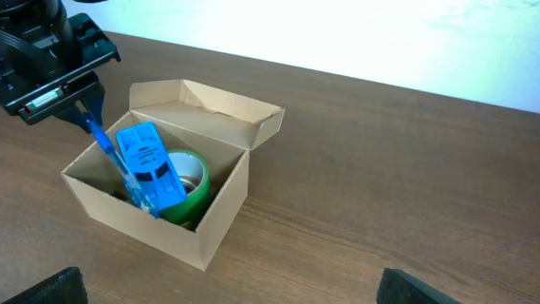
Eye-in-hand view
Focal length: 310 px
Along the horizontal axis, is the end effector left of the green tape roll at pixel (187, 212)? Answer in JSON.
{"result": false}

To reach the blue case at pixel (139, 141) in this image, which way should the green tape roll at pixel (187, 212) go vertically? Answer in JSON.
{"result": "up"}

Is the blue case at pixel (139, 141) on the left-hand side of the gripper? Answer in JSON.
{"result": true}

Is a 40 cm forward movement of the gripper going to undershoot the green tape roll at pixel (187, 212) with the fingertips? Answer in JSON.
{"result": false}

